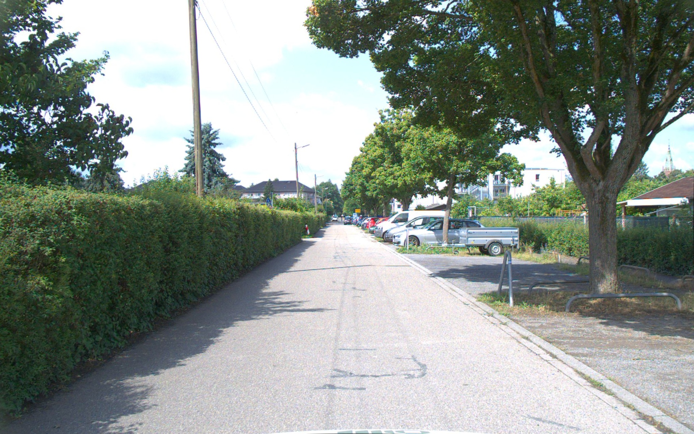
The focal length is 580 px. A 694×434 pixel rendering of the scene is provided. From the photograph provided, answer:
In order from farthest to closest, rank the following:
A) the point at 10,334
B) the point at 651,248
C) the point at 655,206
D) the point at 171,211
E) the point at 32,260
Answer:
the point at 655,206 → the point at 651,248 → the point at 171,211 → the point at 32,260 → the point at 10,334

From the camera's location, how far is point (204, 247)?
10.6m

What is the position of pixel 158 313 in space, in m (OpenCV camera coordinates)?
(-2.76, 1.34, 8.27)

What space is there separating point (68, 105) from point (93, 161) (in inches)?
37.3

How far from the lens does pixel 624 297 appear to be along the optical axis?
402 inches

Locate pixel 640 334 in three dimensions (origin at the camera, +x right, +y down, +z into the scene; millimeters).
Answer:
(3782, 1514, 7664)

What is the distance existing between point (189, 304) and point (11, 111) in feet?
13.2

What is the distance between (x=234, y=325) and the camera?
7.98 metres

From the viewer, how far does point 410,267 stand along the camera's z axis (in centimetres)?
1763

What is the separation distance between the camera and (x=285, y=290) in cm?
1164

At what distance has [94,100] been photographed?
836 cm

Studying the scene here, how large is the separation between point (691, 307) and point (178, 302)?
823 cm

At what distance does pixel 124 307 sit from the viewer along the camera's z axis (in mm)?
7055

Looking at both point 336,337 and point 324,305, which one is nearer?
point 336,337

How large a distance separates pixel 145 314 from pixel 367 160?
32.1 meters

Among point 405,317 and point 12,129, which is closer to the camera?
point 12,129

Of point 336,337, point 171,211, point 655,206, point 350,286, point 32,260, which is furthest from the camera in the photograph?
point 655,206

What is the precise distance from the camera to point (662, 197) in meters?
21.3

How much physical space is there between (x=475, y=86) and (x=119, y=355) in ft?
38.3

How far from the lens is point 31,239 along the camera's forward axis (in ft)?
15.2

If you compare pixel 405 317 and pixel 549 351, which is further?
pixel 405 317

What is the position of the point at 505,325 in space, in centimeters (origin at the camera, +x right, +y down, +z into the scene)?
(216, 151, 826)

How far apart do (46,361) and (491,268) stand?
13928 mm
